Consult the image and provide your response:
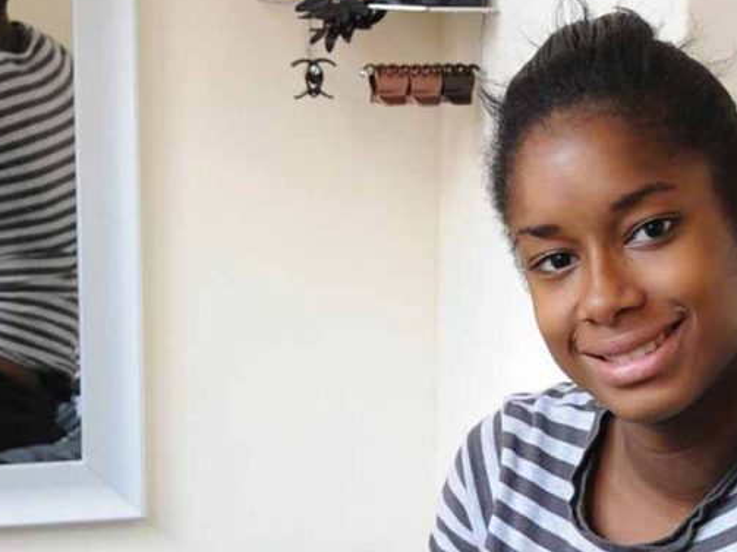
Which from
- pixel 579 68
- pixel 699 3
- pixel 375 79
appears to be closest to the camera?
pixel 579 68

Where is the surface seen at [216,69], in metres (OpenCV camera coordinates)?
(-0.17, -0.24, 2.11)

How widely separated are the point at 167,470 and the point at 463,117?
0.54 m

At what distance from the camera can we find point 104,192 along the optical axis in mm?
2072

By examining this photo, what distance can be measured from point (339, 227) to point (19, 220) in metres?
0.38

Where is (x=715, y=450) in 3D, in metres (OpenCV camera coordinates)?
(0.20, 0.10, 1.08)

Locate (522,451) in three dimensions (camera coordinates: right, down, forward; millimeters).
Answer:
(100, 114, 1190)

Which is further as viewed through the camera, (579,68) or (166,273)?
(166,273)

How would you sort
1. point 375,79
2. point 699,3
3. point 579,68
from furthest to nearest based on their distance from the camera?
point 375,79 → point 699,3 → point 579,68

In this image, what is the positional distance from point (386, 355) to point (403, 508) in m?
0.19

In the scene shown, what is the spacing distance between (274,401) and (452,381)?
21 centimetres

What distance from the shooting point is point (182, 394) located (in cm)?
213

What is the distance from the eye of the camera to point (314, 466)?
2200 millimetres

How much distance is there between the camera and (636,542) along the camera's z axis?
109 centimetres

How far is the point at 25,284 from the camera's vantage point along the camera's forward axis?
206cm

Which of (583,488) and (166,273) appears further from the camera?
(166,273)

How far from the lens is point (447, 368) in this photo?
220 cm

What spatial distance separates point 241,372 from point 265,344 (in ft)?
0.15

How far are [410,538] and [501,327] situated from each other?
1.19 feet

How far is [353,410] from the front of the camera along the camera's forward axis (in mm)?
2211

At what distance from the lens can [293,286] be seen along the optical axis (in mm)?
2174

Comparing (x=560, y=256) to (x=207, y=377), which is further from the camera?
(x=207, y=377)

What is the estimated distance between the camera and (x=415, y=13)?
7.12ft
